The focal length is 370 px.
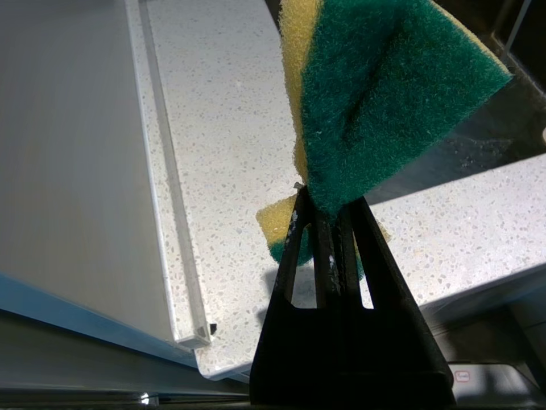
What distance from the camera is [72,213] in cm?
17.3

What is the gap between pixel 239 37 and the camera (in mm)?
486

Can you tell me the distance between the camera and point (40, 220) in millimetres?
146

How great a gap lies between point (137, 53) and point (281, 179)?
207mm

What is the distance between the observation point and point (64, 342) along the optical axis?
188mm

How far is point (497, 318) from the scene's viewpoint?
1.009 metres

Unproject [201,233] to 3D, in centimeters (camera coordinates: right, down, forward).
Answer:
(-6.7, 2.7, 35.4)

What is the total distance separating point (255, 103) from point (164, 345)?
0.281 meters

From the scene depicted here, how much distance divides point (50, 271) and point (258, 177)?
253 millimetres

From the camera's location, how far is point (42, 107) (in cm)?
17.6

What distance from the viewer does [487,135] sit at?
632mm

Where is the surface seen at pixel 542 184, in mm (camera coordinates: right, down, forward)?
(270, -21, 351)

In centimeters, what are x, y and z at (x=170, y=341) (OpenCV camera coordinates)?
(-6.9, 9.3, 25.5)

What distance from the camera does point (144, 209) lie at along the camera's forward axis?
0.289 m

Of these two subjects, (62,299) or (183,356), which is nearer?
(62,299)

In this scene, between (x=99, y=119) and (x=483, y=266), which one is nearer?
(x=99, y=119)

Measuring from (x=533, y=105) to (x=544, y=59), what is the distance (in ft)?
0.292

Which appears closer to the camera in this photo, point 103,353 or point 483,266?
point 103,353

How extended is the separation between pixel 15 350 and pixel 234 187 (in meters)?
0.239

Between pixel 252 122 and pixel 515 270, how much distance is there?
297mm

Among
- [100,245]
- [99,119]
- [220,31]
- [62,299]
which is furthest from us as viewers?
[220,31]

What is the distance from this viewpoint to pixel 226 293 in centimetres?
32.3

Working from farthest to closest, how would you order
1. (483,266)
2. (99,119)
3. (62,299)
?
(483,266) > (99,119) > (62,299)
